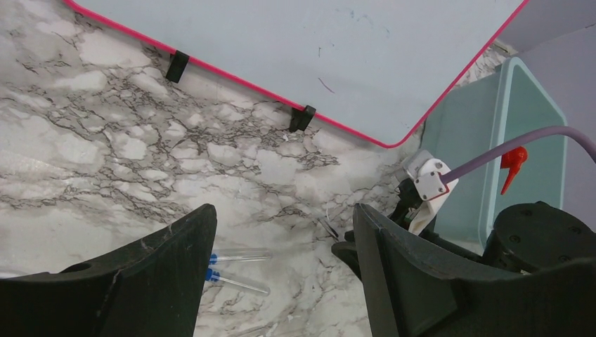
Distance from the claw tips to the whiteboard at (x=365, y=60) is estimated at 0.256 metres.
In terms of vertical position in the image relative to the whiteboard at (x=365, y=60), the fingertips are further down.
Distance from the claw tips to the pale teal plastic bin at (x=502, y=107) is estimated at 0.389 metres.
